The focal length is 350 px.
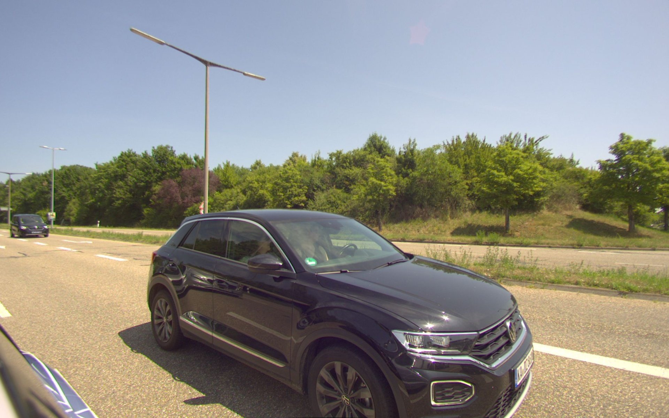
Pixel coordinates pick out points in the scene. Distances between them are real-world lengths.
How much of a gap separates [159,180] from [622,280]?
61.4m

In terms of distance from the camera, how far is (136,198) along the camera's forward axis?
2365 inches

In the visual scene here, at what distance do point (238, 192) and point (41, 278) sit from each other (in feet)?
118

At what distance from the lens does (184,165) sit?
49.5 meters

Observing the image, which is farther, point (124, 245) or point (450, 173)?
point (450, 173)

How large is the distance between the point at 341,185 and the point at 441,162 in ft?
32.0

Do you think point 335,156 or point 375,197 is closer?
point 375,197

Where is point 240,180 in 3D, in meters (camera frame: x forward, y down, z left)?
(48.79, -3.65, 12.47)

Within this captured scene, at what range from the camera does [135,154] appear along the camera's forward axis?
63.1m

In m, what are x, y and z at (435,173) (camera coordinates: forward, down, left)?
(28.56, -2.69, -8.67)

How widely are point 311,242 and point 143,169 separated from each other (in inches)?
2357

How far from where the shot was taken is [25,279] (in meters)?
8.52

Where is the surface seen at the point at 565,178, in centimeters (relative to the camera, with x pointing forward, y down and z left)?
(3299, -271, -2242)

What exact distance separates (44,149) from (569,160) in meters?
57.7

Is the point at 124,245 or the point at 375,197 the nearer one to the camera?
the point at 124,245

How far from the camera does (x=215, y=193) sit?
160 ft

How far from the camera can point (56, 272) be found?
9.57 m

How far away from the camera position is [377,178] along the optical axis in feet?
95.6

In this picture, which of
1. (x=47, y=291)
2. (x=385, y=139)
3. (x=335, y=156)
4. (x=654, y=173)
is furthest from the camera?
(x=385, y=139)

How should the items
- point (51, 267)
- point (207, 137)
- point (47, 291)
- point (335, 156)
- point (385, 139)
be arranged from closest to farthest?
point (47, 291) → point (51, 267) → point (207, 137) → point (335, 156) → point (385, 139)

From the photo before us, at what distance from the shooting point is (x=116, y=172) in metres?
59.0

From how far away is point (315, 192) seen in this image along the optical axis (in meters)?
35.6

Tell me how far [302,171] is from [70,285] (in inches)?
1146
